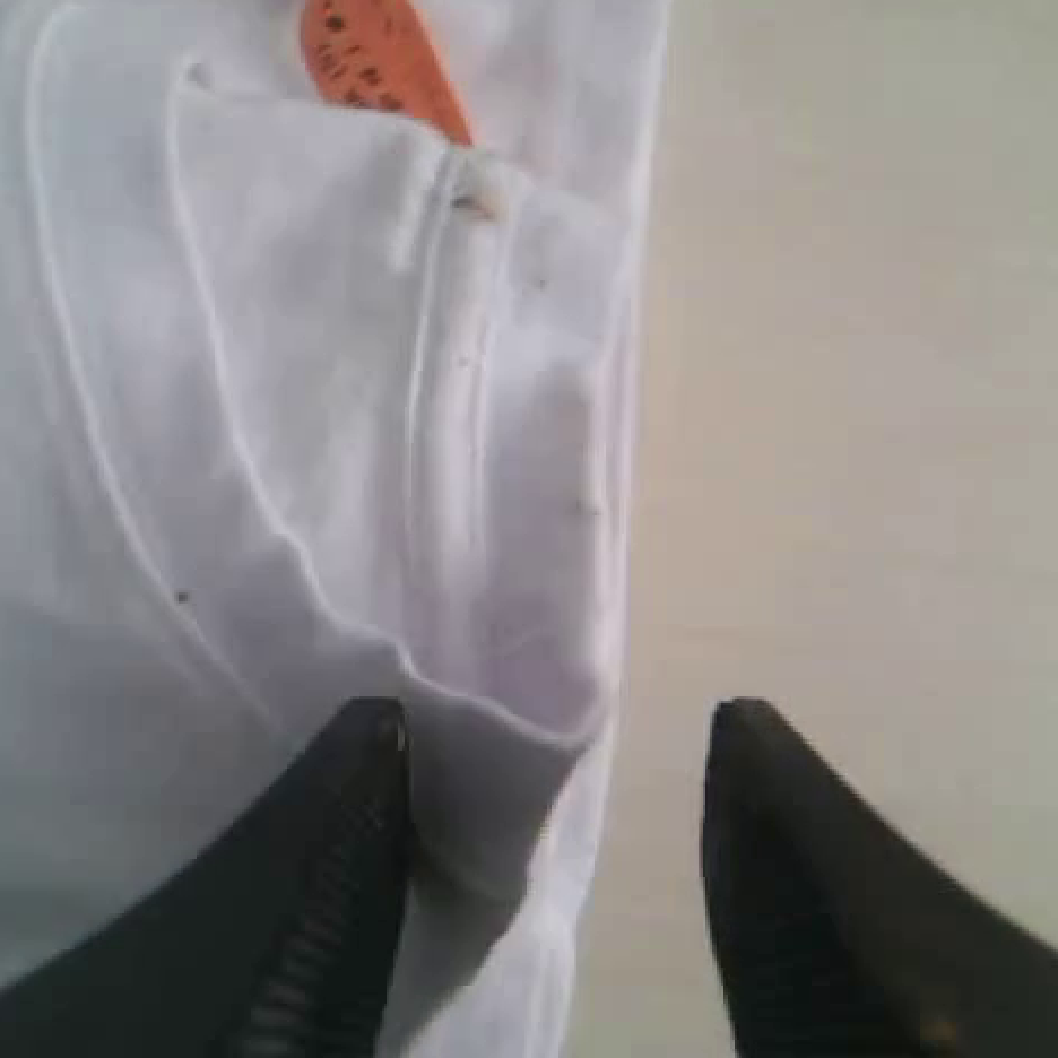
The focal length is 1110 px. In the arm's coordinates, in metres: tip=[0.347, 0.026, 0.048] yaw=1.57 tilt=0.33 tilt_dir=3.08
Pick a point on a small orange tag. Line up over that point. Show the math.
Small orange tag: pixel (374, 41)
Where the gripper would land: (537, 654)
Offset right in the picture ≈ -0.026 m
Offset up in the picture ≈ 0.094 m
Picture right, in the arm's axes = (cos(yaw), sin(yaw)) = (cos(1.57), sin(1.57)) = (0.001, 1.000)
Picture up, in the arm's axes = (-sin(yaw), cos(yaw)) = (-1.000, 0.001)
Move = offset right · picture right + offset up · picture up = -0.026 · (0.001, 1.000) + 0.094 · (-1.000, 0.001) = (-0.094, -0.026) m
Target = tip + move = (0.347, 0.026) + (-0.094, -0.026) = (0.253, 0.000) m
Length of the move = √((-0.094)² + (-0.026)²) = 0.098 m
Lined up before the move (within 0.02 m)? 0.098 ≥ 0.02, so no
